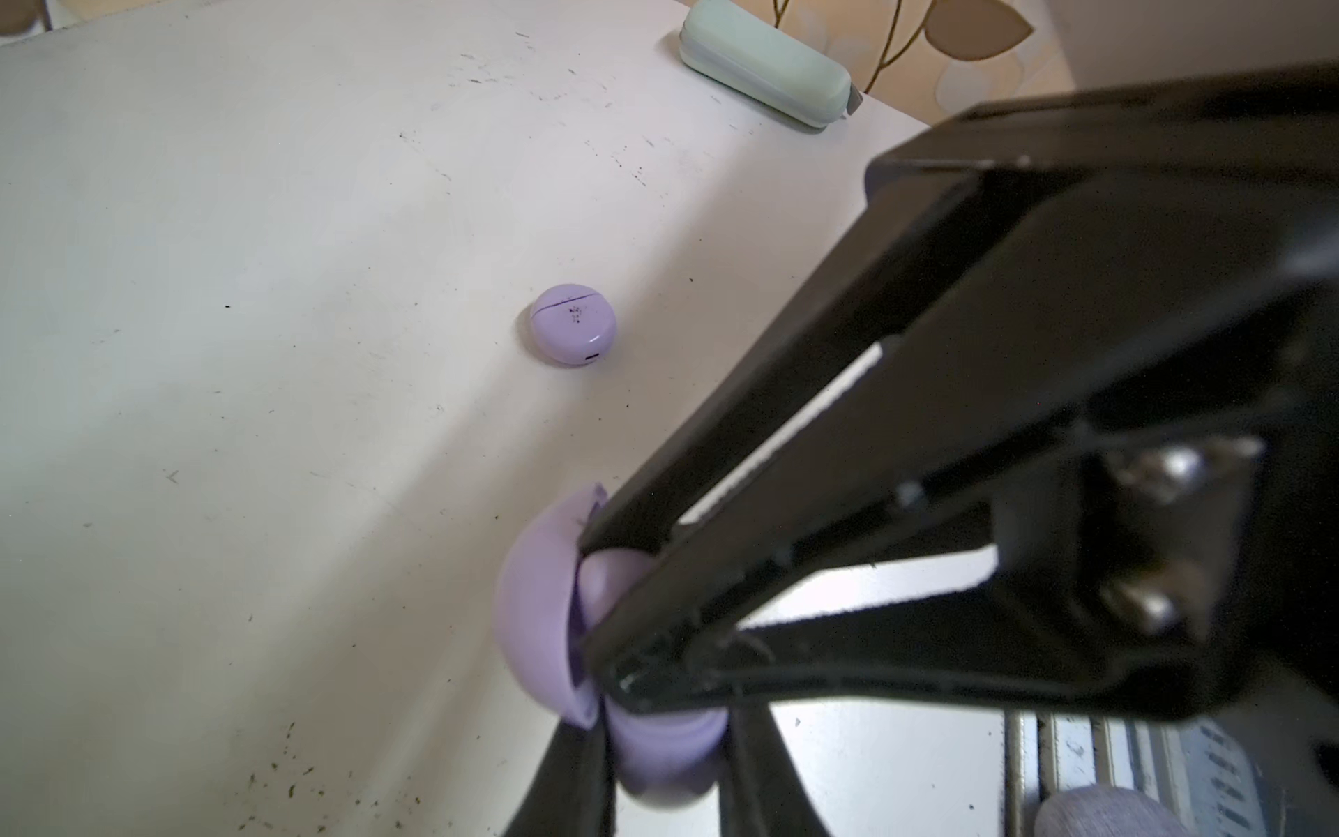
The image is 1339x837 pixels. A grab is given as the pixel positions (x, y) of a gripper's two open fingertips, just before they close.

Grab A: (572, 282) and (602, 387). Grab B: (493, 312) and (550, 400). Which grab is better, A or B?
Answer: A

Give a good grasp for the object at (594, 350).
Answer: [[511, 326], [631, 339]]

